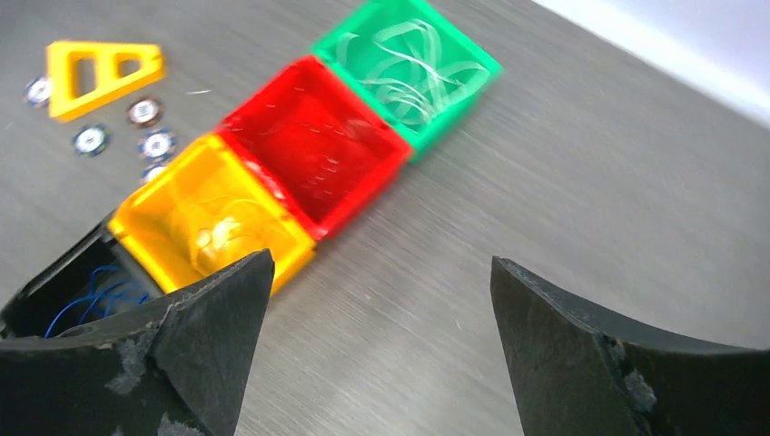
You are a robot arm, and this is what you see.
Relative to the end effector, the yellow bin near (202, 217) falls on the left.
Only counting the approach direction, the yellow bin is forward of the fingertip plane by 7.3 inches.
